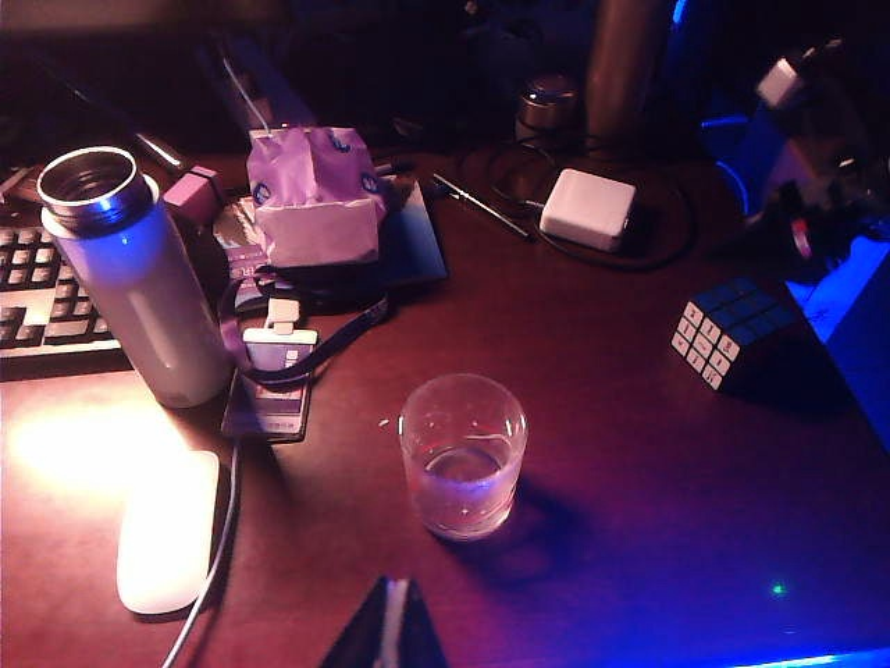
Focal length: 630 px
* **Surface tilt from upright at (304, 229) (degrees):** 5 deg
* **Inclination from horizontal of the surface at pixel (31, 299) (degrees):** 6 deg
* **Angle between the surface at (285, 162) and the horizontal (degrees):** 22 deg
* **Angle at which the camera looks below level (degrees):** 51 deg
